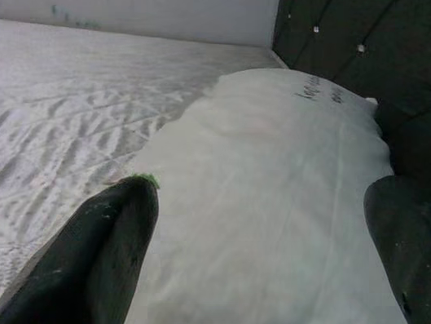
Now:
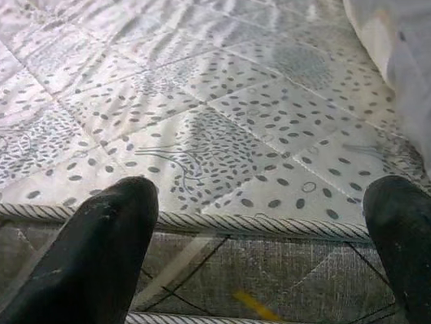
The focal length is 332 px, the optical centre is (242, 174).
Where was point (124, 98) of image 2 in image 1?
out of view
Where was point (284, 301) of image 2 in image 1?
out of view
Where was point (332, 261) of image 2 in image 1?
out of view
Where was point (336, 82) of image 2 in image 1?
hidden
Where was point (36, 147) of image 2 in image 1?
out of view
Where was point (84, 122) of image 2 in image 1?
out of view
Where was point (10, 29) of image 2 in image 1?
out of view
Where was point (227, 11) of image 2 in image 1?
[109, 153]
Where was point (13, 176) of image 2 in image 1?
out of view
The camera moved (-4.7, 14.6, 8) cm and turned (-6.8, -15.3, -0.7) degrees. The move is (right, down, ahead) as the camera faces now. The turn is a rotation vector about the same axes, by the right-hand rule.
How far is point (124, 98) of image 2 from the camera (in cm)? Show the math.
In image 1: out of view, so can't triangulate
Depth ≈ 30.7 cm
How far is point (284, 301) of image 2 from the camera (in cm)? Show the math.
In image 1: out of view, so can't triangulate
Depth ≈ 20.3 cm
